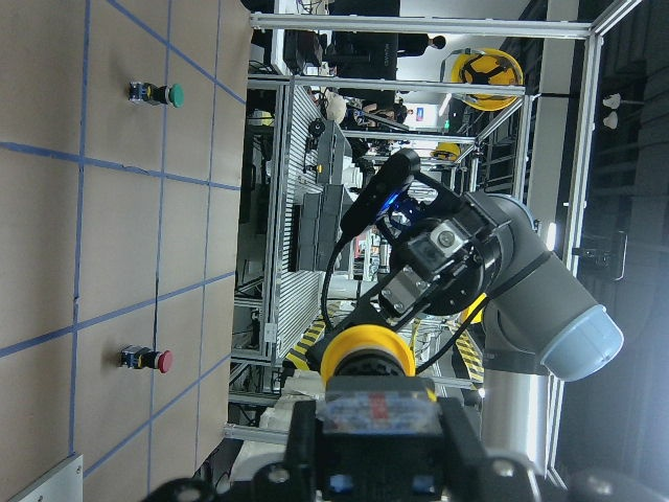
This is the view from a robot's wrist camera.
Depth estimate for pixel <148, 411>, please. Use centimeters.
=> 94.5 cm
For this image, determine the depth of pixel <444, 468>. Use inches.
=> 5.5 in
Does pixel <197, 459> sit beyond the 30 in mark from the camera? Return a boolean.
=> true
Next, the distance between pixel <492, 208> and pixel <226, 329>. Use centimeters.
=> 110.1 cm
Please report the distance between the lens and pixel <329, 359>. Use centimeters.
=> 20.0 cm
